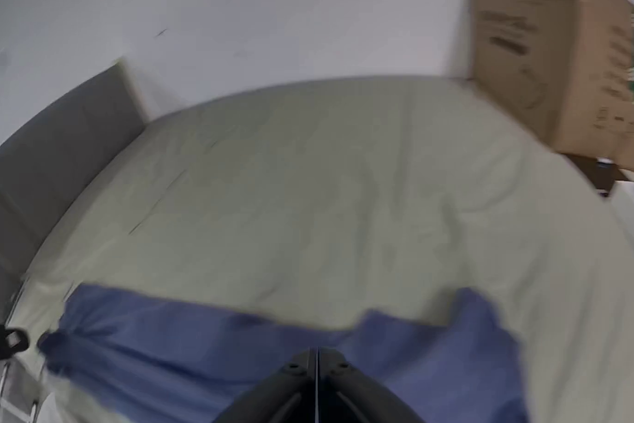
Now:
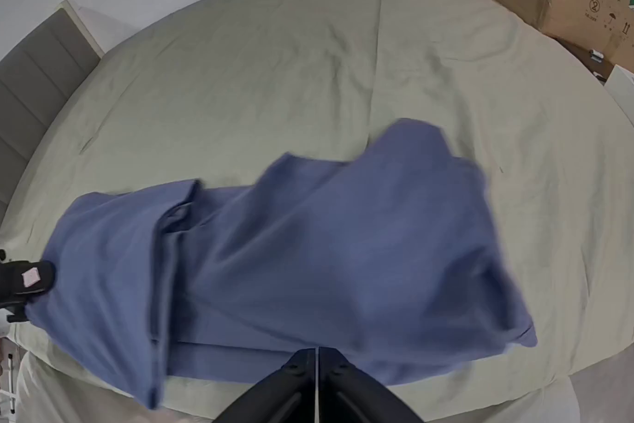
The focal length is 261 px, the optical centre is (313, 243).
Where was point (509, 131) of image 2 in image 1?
[500, 287]
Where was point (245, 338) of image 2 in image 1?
out of view
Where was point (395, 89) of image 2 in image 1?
[411, 247]
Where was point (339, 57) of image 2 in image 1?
[368, 205]
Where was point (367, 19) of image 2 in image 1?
[395, 157]
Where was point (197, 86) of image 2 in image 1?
[243, 207]
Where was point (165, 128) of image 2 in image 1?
[213, 245]
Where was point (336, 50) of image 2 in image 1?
[366, 196]
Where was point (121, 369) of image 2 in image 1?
out of view
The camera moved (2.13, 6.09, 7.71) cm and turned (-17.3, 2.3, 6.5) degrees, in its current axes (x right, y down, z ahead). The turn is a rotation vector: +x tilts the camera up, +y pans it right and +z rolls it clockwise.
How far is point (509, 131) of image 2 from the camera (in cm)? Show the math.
In image 1: (500, 287)
Lens distortion: too large to triangulate
Depth ~ 20.8 cm
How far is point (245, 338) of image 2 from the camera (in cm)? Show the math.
In image 1: out of view, so can't triangulate
Depth ~ 16.6 cm
